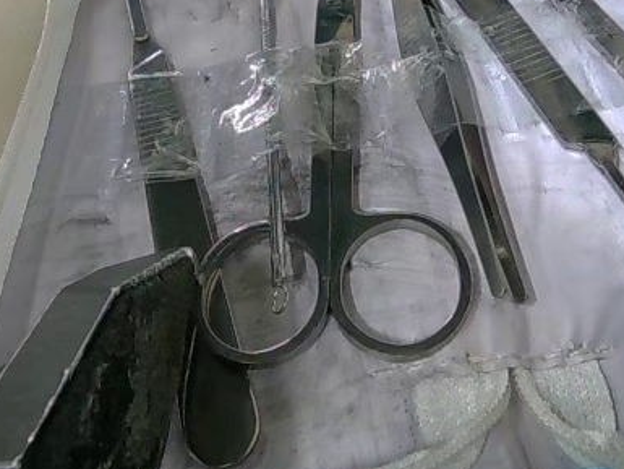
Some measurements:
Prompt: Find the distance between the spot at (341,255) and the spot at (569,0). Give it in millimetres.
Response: roughly 83 millimetres

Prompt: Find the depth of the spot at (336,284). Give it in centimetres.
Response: Estimated at 10.7 centimetres.

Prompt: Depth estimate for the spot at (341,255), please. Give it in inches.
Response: About 4.3 inches.

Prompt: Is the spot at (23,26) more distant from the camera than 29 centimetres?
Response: No

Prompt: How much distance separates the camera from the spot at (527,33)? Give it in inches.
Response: Close to 5.0 inches.

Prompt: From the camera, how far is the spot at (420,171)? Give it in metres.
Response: The spot at (420,171) sits about 0.117 metres away.

